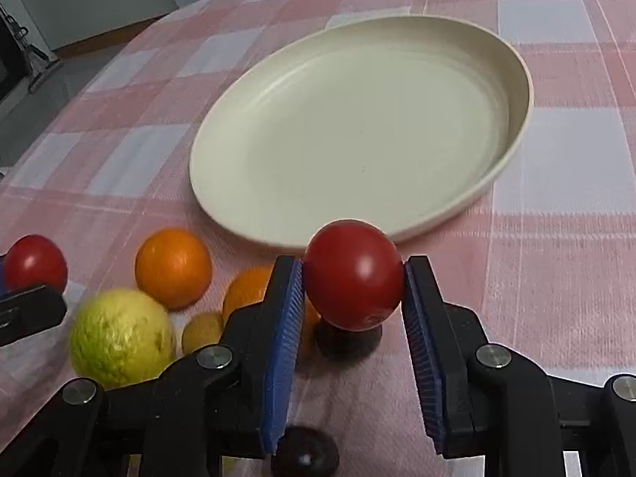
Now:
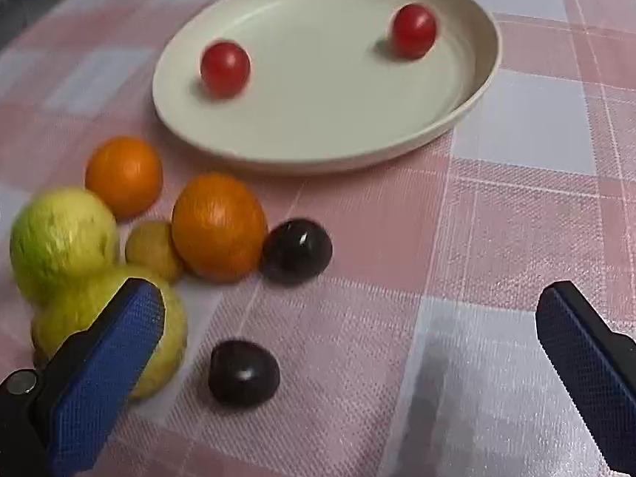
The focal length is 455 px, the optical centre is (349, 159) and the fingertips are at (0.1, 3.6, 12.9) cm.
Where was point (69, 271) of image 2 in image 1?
[128, 369]
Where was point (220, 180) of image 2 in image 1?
[265, 268]
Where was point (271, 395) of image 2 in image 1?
[331, 474]
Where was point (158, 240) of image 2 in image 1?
[212, 330]
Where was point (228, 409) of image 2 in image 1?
out of view
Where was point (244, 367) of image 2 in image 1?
[304, 452]
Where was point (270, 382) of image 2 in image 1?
[330, 463]
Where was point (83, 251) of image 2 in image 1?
[140, 349]
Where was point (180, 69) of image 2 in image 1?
[215, 151]
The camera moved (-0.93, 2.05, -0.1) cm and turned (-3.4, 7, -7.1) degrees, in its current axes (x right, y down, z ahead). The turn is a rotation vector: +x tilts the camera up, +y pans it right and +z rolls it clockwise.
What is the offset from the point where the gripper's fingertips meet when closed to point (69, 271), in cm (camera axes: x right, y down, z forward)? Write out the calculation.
In image 1: (128, 369)
Lens distortion: too large to triangulate
Depth by eye ~ 14.2 cm
Right of the camera ~ -10.5 cm
Down from the camera ~ 4.1 cm
From the fingertips = (right, down, depth) - fingertips = (-10.5, 4.1, 14.2) - (0.1, 3.6, 12.9) = (-10.6, 0.5, 1.3) cm
Would closing now pinch that exact spot? no
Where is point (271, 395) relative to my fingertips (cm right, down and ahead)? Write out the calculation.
In image 1: (331, 474)
Lens distortion: too large to triangulate
Depth by eye ~ 13.3 cm
Right of the camera ~ -2.6 cm
Down from the camera ~ 7.7 cm
From the fingertips = (right, down, depth) - fingertips = (-2.6, 7.7, 13.3) - (0.1, 3.6, 12.9) = (-2.7, 4.1, 0.4) cm
Would closing now pinch that exact spot? no
